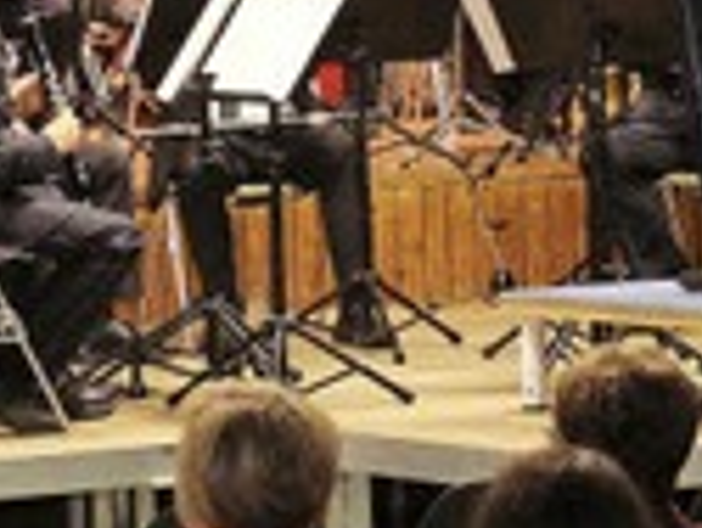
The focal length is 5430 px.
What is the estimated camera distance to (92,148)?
42.3 ft

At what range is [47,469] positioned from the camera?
11.3m

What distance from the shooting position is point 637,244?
13.4m

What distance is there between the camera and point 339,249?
1350 cm

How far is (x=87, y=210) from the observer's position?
39.0 ft

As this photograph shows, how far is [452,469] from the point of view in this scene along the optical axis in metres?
11.2

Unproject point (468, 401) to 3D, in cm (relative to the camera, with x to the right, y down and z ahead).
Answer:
(26, 30, 1206)

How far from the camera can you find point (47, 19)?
13.9 metres

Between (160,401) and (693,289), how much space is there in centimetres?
143

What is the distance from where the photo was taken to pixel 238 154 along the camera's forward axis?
43.4 ft

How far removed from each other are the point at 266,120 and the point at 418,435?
1969 mm

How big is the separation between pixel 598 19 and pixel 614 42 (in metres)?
0.09

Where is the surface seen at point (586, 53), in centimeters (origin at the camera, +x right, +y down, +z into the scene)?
(56, -50, 1297)

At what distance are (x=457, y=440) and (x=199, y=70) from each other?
1.32 m

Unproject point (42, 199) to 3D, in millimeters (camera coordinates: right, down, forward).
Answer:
(-676, -141, 11873)

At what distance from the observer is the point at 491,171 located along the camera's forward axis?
48.4 ft
